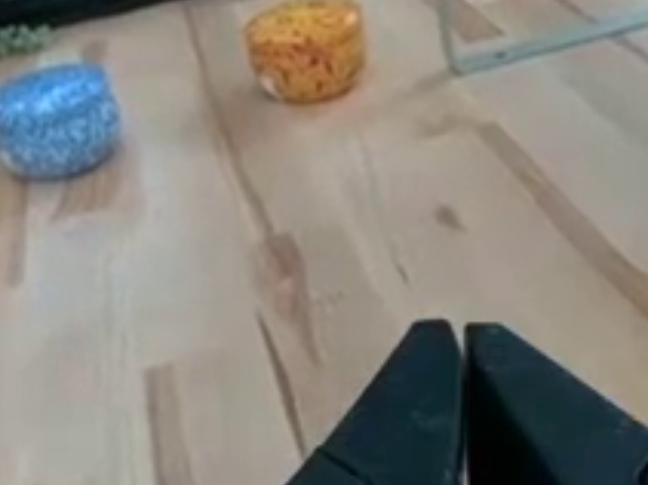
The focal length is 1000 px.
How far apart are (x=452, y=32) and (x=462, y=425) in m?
0.506

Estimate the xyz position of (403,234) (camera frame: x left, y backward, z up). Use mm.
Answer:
(-32, -396, 3)

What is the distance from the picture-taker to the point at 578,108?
18.10 inches

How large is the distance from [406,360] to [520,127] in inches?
14.73

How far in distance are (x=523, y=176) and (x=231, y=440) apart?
0.177 metres

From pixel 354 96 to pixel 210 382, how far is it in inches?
8.70

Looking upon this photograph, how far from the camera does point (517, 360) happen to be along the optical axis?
3.73 inches

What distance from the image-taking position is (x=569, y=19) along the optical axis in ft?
1.821

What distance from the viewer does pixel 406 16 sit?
0.601 m

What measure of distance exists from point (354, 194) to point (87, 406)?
14.8 cm

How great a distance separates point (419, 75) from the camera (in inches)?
20.72

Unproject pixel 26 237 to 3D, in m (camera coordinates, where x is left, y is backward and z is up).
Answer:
(0.131, -0.450, 0.002)

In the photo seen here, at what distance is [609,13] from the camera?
21.60 inches

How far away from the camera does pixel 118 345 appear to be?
369 millimetres

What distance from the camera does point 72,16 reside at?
698 mm

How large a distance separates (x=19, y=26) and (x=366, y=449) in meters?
0.666

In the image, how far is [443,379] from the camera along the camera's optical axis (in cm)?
9.0

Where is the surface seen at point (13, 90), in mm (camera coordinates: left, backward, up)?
(151, -494, 75)
